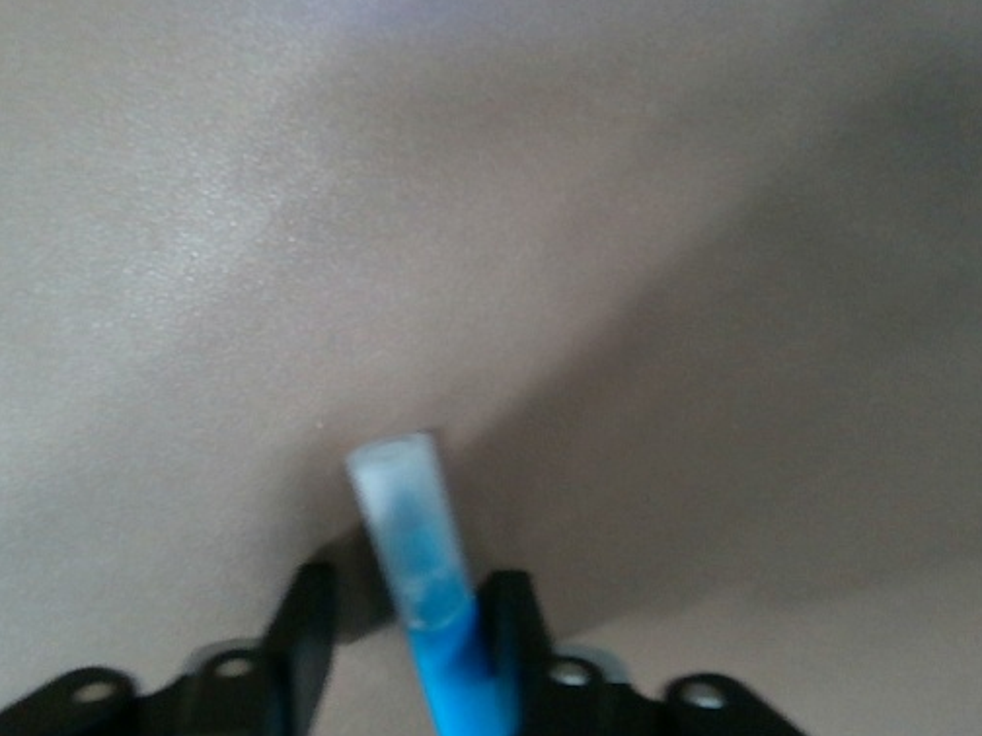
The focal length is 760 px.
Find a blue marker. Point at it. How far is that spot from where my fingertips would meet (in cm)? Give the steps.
Where the fingertips would meet: at (419, 612), depth ≈ 16.4 cm
Blue marker: at (396, 476), depth ≈ 14.3 cm
Forward = object depth − fingertip depth = 14.3 − 16.4 = -2.1 cm
Right of the fingertips ≈ -0.3 cm
Down from the fingertips ≈ -3.4 cm
Straight-line distance = √(forward² + right² + down²) = √((-2.1)² + (-0.3)² + (-3.4)²) = 4.0 cm
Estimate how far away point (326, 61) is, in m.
0.131
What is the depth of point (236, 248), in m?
0.140
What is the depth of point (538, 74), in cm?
13.0
